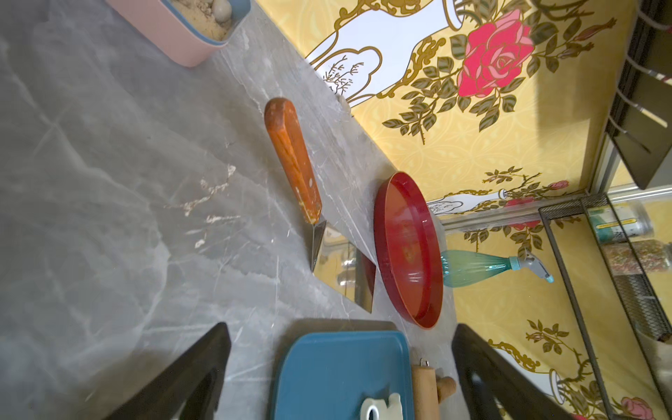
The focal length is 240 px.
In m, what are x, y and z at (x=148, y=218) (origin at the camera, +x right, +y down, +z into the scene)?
(-0.130, 0.010, 0.161)

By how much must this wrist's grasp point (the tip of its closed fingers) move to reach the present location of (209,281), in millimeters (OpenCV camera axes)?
(-100, 7, 87)

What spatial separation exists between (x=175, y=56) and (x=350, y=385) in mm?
356

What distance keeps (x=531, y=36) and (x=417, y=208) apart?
36.9cm

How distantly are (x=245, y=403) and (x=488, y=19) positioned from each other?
0.503 meters

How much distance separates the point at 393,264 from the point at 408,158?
10.55 inches

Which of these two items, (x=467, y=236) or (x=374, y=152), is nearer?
(x=374, y=152)

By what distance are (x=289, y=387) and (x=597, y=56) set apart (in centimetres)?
59.6

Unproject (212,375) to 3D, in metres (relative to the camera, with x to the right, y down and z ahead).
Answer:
(-0.045, 0.058, 0.084)

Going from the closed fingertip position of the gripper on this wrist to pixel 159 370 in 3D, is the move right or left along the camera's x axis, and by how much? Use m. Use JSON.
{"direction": "left", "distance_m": 0.113}

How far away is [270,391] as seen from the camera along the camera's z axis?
7.94 inches

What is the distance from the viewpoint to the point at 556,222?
70.0 cm

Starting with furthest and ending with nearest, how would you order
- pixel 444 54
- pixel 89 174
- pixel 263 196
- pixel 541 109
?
pixel 541 109
pixel 444 54
pixel 263 196
pixel 89 174

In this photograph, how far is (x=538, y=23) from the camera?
0.328m

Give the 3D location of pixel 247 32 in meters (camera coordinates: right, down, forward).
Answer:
(-0.106, -0.188, 0.274)

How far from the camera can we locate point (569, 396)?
561mm

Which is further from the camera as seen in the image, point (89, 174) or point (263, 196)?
point (263, 196)

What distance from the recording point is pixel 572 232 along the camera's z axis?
0.668m

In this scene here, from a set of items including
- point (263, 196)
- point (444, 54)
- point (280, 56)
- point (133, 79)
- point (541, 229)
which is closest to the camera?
point (133, 79)

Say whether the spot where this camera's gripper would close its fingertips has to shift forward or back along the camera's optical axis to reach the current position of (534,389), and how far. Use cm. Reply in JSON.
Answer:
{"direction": "back", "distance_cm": 3.1}

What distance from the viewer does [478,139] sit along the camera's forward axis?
1.705ft

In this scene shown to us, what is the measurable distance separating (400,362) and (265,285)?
283mm

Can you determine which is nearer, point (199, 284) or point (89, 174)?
point (89, 174)

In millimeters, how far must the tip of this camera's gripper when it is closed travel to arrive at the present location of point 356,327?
244

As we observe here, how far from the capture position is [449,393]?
45.8 cm

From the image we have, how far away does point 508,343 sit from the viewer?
66.3cm

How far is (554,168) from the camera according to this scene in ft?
1.928
